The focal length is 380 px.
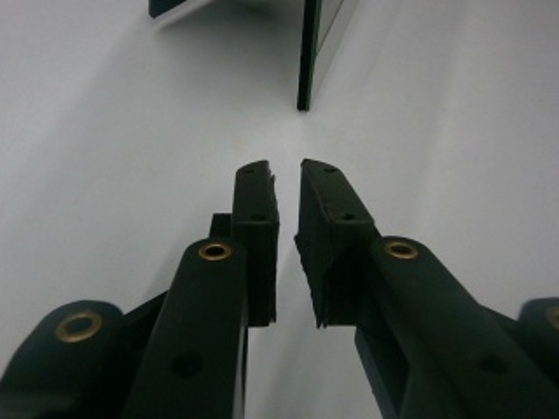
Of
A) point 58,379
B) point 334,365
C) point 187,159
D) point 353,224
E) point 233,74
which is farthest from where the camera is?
point 233,74

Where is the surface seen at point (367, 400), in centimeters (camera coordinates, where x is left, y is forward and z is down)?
(-2.8, 12.2, 6.1)

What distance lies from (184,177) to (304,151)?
0.051 meters

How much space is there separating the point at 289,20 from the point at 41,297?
16.4 cm

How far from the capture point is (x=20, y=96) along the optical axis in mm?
147

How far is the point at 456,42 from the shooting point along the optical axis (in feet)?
0.663

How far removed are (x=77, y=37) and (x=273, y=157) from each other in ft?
0.343

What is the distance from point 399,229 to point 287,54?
3.78 inches

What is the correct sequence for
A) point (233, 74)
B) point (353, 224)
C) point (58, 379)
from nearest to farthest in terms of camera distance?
point (58, 379) → point (353, 224) → point (233, 74)

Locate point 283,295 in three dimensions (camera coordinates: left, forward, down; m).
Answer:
(-0.001, 0.132, 0.030)

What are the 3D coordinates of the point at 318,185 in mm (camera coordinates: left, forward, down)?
(-10, 97, -6)

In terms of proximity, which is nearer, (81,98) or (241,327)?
(241,327)

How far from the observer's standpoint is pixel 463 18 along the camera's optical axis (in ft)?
0.694

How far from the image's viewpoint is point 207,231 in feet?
0.449

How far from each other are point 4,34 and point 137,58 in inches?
2.29

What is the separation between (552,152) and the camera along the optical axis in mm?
181

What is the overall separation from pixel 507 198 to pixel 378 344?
123 mm

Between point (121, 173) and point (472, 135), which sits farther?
point (472, 135)

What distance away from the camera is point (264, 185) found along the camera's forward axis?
9.8cm

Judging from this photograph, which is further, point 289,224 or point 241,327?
point 289,224

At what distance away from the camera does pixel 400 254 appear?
3.05 inches

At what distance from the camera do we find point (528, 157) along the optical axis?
177mm

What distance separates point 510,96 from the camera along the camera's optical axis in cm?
19.2
